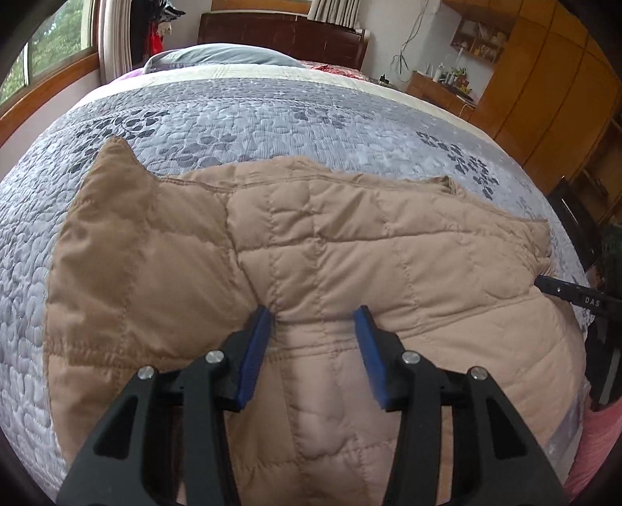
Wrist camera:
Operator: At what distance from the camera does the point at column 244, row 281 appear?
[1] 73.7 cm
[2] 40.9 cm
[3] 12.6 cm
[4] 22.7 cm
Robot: [3]
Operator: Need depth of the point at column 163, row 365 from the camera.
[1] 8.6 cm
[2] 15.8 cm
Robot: [1]
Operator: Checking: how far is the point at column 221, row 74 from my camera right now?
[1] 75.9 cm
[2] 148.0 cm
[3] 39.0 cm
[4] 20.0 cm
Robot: [3]
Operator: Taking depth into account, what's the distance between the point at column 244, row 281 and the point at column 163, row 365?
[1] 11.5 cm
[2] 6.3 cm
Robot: [2]
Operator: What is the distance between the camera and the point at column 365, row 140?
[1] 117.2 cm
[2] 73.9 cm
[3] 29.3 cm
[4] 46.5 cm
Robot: [3]
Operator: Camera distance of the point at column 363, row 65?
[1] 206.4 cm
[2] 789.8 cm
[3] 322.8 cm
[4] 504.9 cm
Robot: [1]
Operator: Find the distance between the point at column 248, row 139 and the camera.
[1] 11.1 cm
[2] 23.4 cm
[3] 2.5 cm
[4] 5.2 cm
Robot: [2]
